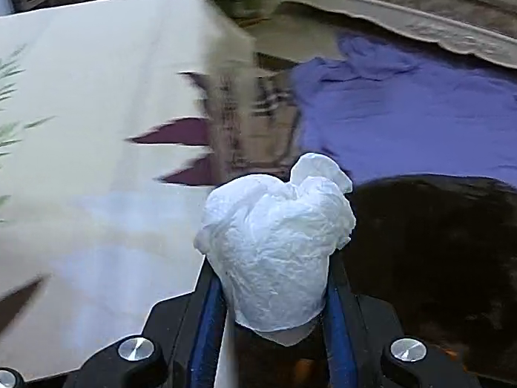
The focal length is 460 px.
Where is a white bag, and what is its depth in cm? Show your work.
Position in the image: (278, 259)
Opposite edges: (203, 211), (330, 261)
Size in the image = sqrt((330 - 203)**2 + (261 - 211)**2) = 136 px
Physical size ~ 3.1 cm
Depth = focal length * physical size / size in the image = 460 * 3.1 / 136 = 10.5 cm
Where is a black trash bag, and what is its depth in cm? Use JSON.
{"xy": [489, 281], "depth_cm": 34.3}
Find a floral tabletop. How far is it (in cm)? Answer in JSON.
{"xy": [37, 88], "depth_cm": 32.1}
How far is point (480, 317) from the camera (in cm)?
35.2
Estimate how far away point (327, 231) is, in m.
0.103
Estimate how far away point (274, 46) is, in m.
1.675
